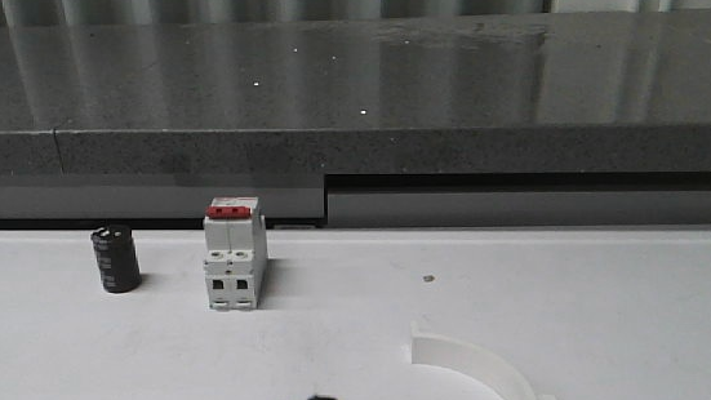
(1) Length of the dark cylinder? Tell me briefly.
Solution: It comes to about 5.2 centimeters.
